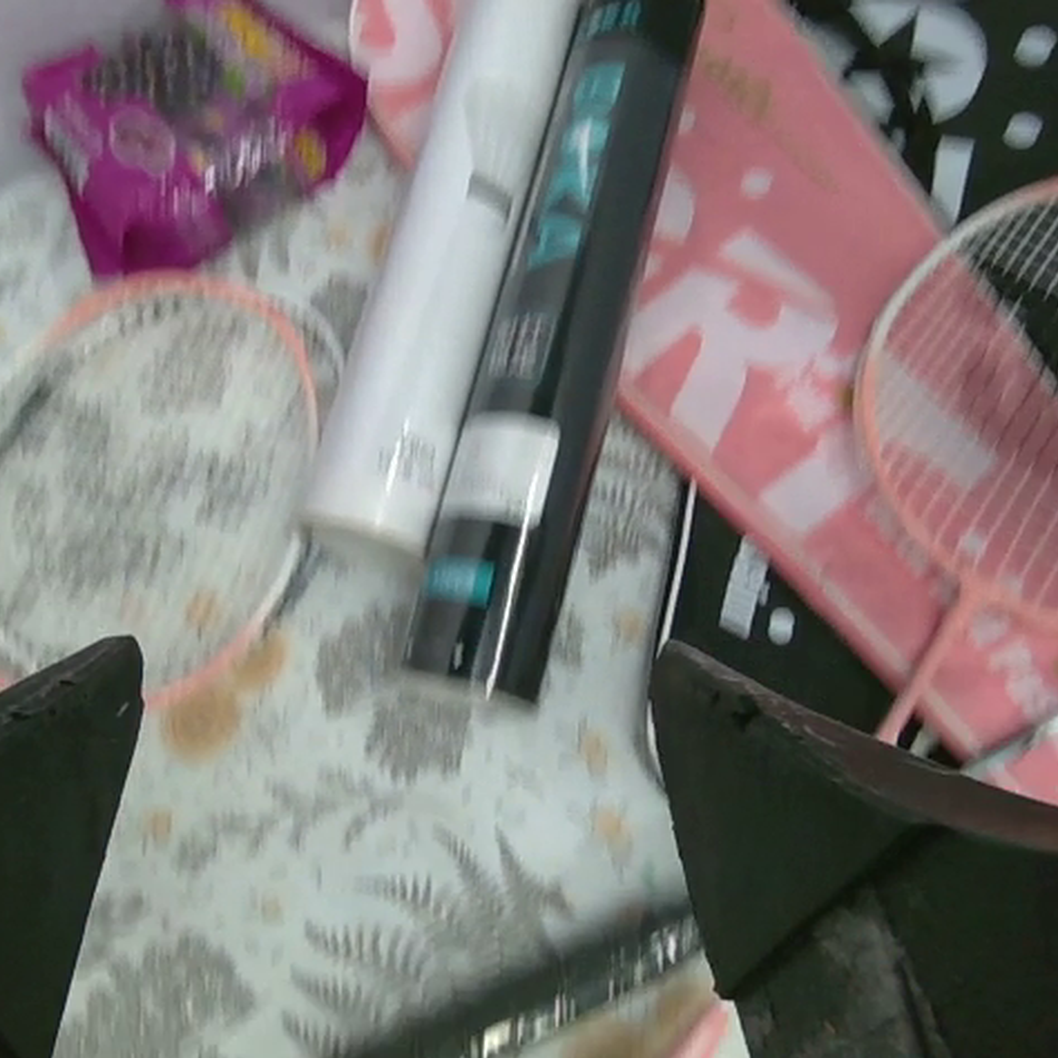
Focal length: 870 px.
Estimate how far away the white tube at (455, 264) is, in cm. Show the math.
Physical span: about 5.5 cm
Edge pixels: (394, 247), (501, 277)
Span in pixels = sqrt((501 - 394)^2 + (277 - 247)^2) = 111 px
Depth = focal length * physical span / span in pixels = 870 * 5.5 / 111 = 43.1 cm
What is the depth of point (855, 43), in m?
0.501
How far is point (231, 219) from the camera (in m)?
0.494
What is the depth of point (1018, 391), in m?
0.406
